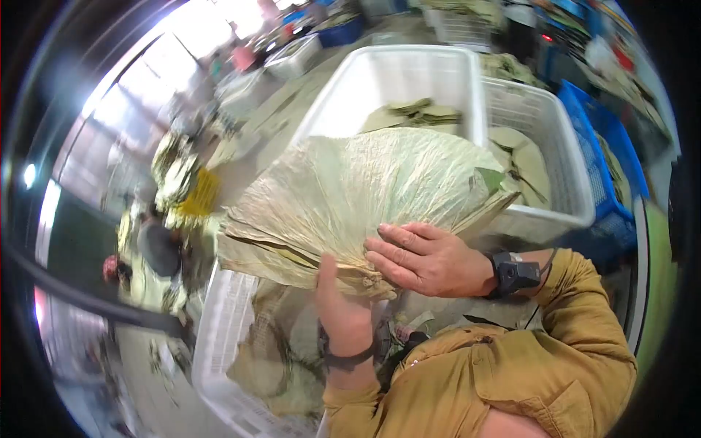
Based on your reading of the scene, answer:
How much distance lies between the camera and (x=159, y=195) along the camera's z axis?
2.170 meters

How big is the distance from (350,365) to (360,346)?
3.5cm

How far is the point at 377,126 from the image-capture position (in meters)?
1.273

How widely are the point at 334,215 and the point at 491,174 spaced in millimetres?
226

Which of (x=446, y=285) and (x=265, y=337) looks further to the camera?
(x=265, y=337)

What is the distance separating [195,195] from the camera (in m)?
2.257

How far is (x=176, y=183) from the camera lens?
7.497 feet

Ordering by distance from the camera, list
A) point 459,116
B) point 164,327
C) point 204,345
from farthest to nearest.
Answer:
point 164,327 > point 459,116 > point 204,345

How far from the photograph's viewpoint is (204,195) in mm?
2422

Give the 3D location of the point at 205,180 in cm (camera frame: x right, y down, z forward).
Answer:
(-175.5, -39.9, 234.1)

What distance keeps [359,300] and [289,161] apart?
26.0 cm

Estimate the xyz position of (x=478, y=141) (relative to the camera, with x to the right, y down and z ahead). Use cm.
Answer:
(38.3, -20.9, 55.3)

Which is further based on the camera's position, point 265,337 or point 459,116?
point 459,116

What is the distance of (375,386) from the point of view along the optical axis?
0.295 metres

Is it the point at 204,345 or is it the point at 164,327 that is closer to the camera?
the point at 204,345

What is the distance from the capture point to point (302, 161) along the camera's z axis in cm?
37.2

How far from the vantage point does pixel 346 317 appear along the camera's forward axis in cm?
25.1

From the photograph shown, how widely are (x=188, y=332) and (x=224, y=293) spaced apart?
6.834ft

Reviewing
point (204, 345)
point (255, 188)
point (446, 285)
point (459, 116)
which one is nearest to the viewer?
point (446, 285)

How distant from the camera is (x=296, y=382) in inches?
25.34

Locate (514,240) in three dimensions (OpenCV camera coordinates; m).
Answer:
(0.947, 0.160, 1.004)

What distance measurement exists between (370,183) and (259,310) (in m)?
0.752

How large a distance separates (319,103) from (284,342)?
95.2 cm
